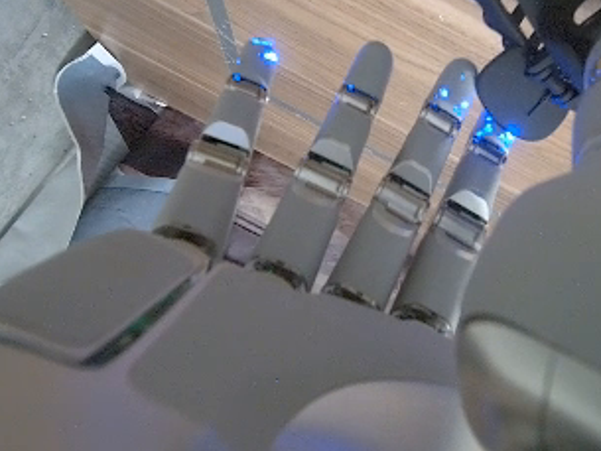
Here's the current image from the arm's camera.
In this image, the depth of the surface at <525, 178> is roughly 35.6cm.
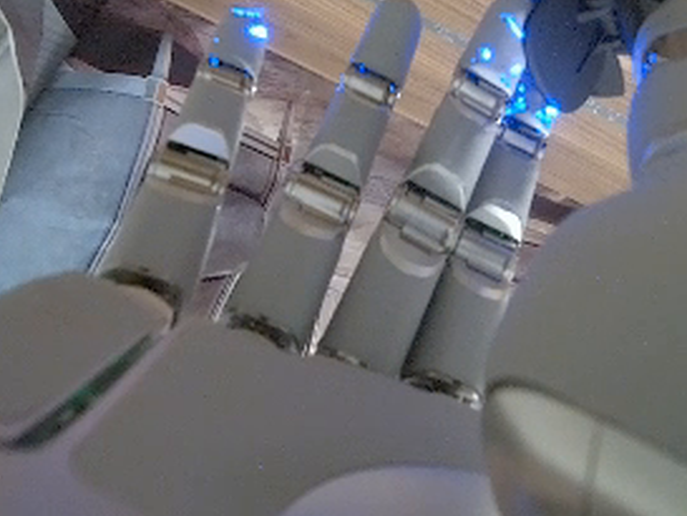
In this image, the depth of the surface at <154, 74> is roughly 66.9cm.
